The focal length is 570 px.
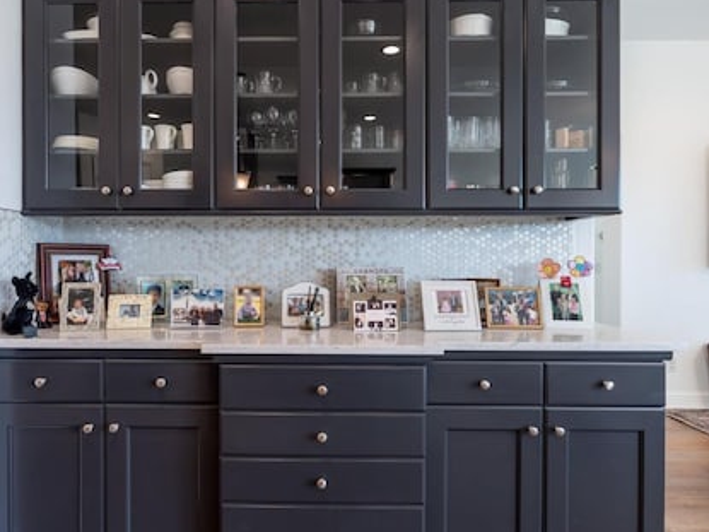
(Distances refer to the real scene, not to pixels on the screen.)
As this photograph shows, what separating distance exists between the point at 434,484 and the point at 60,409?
1357mm

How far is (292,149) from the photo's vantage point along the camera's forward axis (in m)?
2.32

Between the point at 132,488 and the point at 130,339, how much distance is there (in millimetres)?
531

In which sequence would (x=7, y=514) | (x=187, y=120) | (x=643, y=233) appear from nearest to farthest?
1. (x=7, y=514)
2. (x=187, y=120)
3. (x=643, y=233)

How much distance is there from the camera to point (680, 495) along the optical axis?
3.15 m

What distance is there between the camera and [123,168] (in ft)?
7.40

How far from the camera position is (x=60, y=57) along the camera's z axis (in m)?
2.27

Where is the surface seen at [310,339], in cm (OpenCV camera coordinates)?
(-17, 27, 208)

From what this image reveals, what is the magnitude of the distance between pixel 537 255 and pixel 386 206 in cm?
81

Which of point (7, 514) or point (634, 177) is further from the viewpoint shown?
point (634, 177)

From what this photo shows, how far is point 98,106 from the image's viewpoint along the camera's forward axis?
2.26 m

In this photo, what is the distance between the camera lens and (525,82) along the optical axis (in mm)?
2331

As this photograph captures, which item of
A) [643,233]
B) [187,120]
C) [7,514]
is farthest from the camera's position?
[643,233]

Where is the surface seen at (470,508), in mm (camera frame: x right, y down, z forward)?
(405, 855, 2035)

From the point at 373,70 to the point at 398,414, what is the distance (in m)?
1.35

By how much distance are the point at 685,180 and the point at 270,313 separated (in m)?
3.94

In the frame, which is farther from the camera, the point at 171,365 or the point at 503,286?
the point at 503,286

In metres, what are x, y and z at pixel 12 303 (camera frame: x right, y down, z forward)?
(-1.37, 0.15, 2.20)

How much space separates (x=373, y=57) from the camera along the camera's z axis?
7.66ft

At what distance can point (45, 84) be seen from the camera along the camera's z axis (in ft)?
7.36

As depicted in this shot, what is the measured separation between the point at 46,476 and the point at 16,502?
0.15m

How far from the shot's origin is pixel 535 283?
8.71ft

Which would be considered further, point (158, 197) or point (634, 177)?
point (634, 177)
